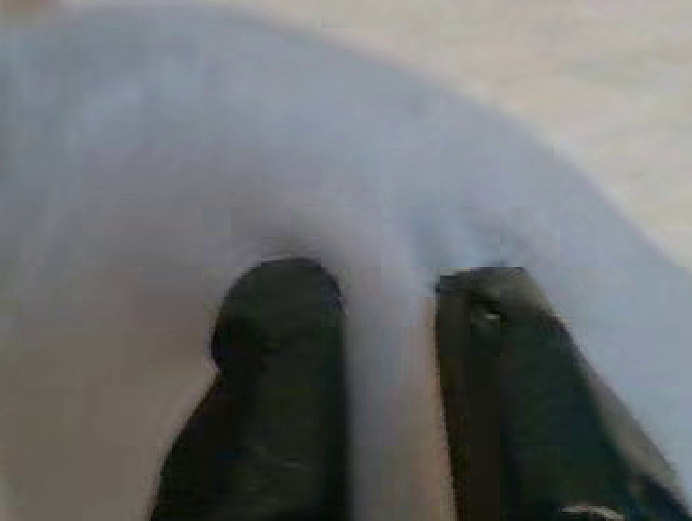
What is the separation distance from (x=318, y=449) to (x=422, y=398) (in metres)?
0.018

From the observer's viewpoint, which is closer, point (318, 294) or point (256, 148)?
point (318, 294)

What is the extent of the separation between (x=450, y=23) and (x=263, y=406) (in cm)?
52.1

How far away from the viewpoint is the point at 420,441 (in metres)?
0.081

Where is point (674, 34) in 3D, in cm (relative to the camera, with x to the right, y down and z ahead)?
(20.4, -14.0, 47.5)

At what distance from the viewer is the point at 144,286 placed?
12.1 centimetres

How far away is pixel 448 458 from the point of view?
81 mm

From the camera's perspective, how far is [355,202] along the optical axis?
0.348 feet

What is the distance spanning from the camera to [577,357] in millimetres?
83

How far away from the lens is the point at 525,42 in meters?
0.512

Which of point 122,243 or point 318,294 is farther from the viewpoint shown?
point 122,243

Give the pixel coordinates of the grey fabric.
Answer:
(97, 163)

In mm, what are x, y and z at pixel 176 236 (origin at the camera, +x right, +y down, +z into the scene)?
(-27, -4, 119)

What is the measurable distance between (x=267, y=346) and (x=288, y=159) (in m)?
0.039

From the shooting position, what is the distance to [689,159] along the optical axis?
0.393 m

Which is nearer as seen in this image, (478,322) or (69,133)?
(478,322)

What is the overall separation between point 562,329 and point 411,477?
2.5cm

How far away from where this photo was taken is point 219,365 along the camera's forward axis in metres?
0.078
